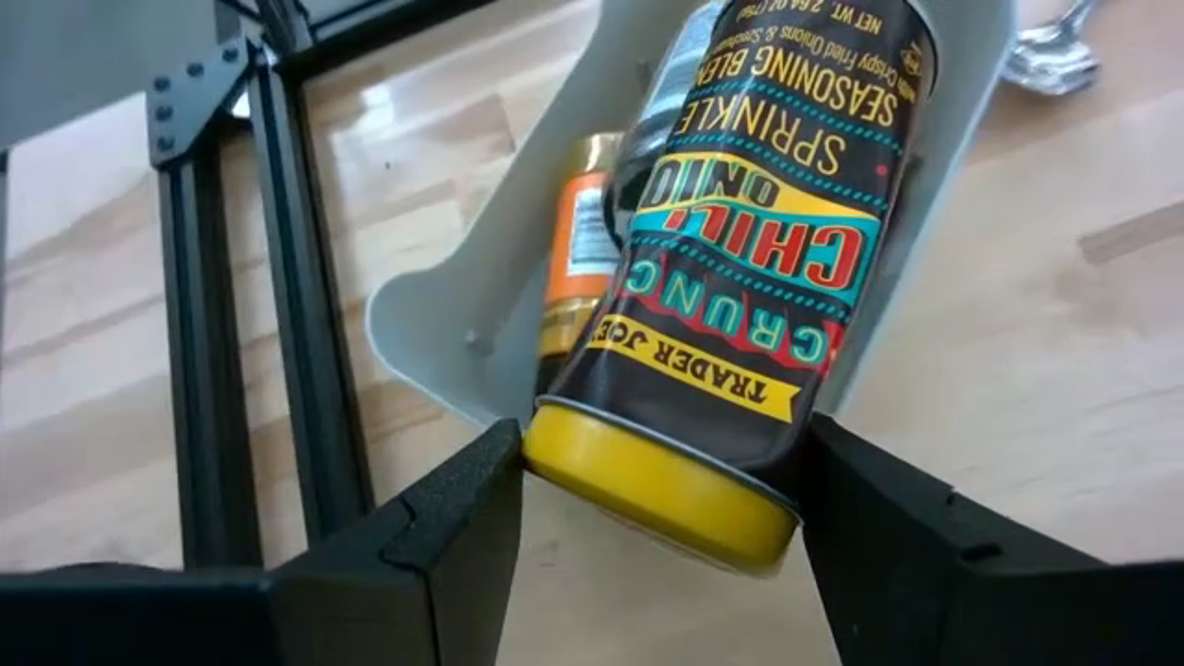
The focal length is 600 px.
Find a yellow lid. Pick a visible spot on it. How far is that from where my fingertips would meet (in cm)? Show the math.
Where the fingertips would meet: pixel (652, 443), depth ≈ 11.0 cm
Yellow lid: pixel (652, 483), depth ≈ 8.9 cm
Ahead = object depth - fingertip depth = 8.9 - 11.0 = -2.1 cm
Right of the fingertips ≈ -0.2 cm
Down from the fingertips ≈ 0.3 cm
Distance = sqrt(ahead^2 + right^2 + down^2) = sqrt((-2.1)^2 + (-0.2)^2 + 0.3^2) = 2.1 cm
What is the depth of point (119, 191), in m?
0.34
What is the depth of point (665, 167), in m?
0.11
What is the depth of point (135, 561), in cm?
27.2
